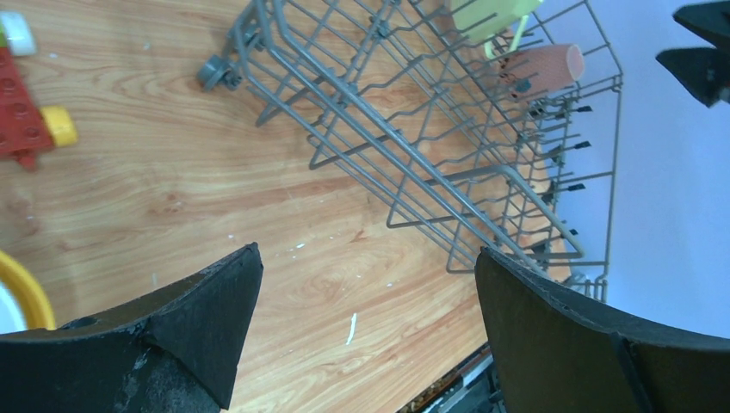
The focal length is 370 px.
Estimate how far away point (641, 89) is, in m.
0.67
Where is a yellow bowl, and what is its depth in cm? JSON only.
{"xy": [19, 281], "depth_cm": 18.3}
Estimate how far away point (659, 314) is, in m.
0.71
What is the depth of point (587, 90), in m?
0.73
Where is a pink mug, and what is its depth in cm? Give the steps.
Position in the image: (541, 69)
Edge pixels: (537, 47), (547, 94)
Span in pixels = √((547 − 537)² + (94 − 47)²) = 48 px
Real span ≈ 7.0 cm
Depth = focal length × real span ÷ span in pixels = 370 × 7.0 ÷ 48 = 54.0 cm
